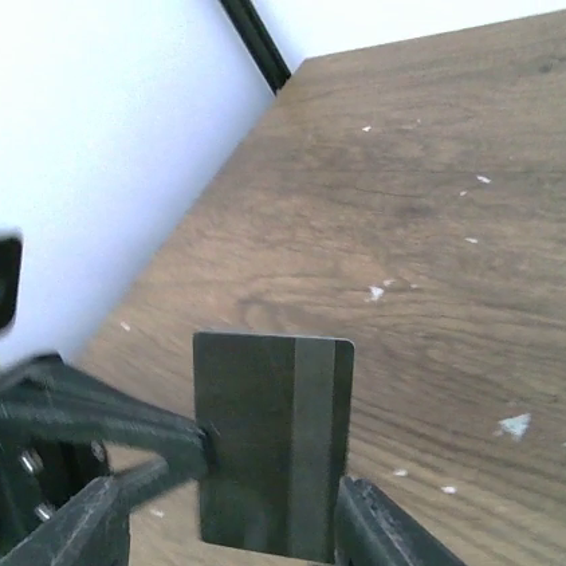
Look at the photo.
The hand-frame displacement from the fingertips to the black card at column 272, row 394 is 1.4 cm right, 2.5 cm down and 7.7 cm forward.
